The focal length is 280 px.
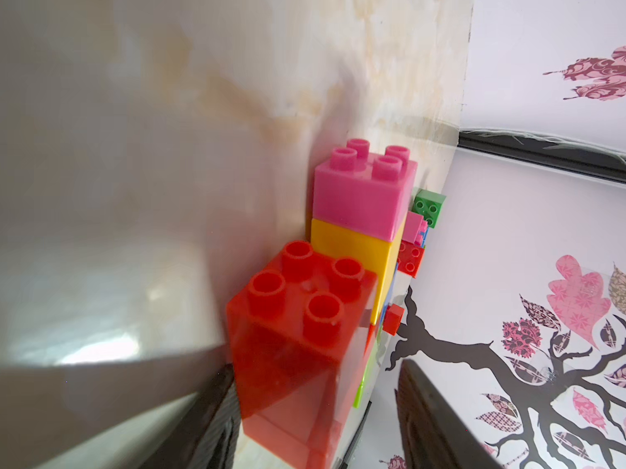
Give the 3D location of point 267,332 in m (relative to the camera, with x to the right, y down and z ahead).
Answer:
(-0.012, 0.023, 0.072)

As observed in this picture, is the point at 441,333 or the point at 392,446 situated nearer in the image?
the point at 441,333

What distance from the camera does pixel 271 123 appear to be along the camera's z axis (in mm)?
76

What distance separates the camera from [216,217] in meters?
0.07

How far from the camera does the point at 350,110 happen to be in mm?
116

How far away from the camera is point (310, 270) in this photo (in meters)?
0.09

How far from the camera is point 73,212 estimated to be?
0.04 metres

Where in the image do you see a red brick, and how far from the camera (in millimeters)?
[293, 327], 72 millimeters

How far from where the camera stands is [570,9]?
0.996ft

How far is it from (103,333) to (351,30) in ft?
0.36

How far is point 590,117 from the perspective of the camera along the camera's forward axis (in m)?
0.50

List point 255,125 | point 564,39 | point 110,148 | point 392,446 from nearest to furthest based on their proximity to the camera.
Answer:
point 110,148, point 255,125, point 564,39, point 392,446

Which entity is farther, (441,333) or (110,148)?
(441,333)

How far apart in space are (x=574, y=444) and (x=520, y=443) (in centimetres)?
10.2

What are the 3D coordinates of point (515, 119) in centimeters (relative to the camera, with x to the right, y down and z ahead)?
(43.7, -23.4, 58.8)

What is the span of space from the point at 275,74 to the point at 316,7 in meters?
0.02

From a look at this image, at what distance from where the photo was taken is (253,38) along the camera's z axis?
0.06 meters

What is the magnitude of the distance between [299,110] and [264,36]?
0.02 m
